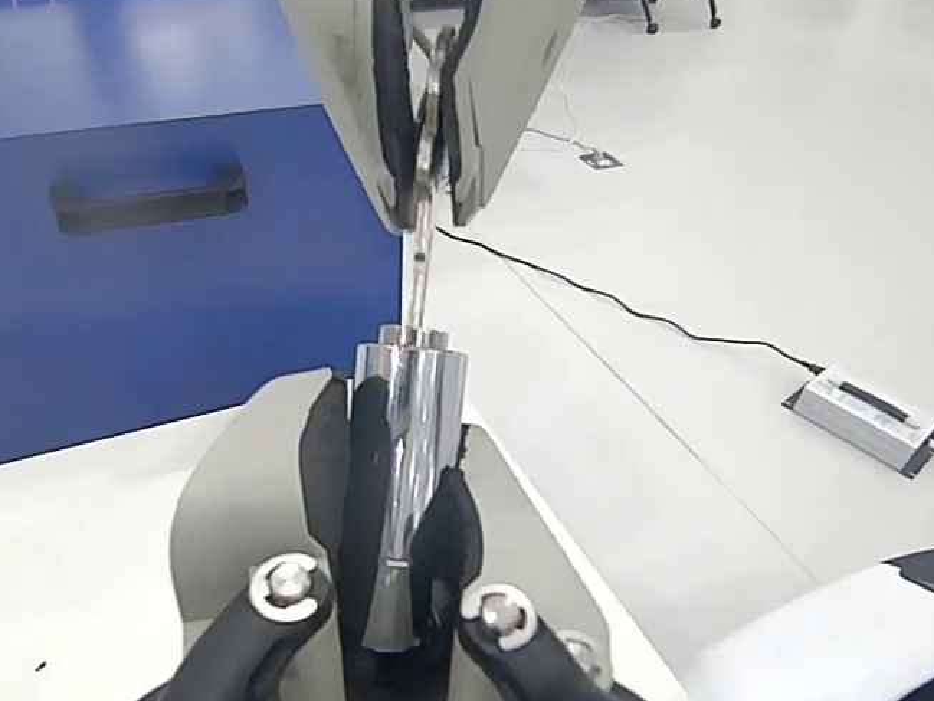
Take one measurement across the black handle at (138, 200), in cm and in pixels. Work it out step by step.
Actual size: about 13.8 cm
Opposite edges: (53, 212), (244, 187)
Size in pixels = sqrt((244 - 53)^2 + (212 - 187)^2) = 193 px
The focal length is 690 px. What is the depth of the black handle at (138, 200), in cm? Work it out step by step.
Distance from the camera = focal length * actual size / size in pixels = 690 * 13.8 / 193 = 49.3 cm
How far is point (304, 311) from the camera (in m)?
0.62
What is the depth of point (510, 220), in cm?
215.0
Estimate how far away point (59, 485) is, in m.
0.52
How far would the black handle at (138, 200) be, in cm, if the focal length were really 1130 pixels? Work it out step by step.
Distance from the camera = focal length * actual size / size in pixels = 1130 * 13.8 / 193 = 80.8 cm
